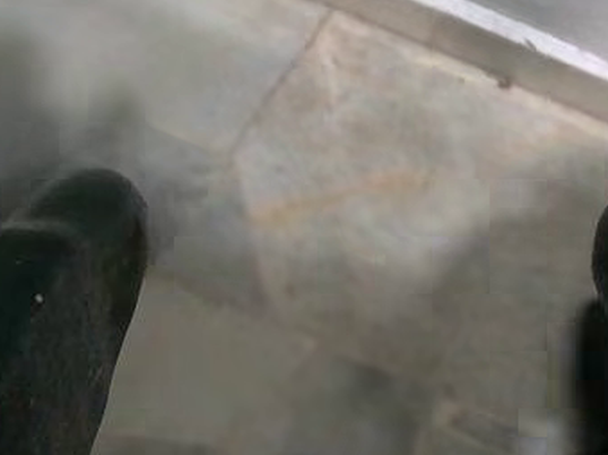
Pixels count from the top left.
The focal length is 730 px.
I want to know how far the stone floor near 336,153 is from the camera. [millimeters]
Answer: About 678 mm
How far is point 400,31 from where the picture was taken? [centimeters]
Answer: About 67.4 cm
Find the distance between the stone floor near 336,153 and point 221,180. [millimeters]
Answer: About 109 mm
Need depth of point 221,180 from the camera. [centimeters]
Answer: About 67.1 cm
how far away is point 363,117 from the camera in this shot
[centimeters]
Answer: About 68.2 cm
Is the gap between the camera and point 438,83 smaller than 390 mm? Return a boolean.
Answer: False
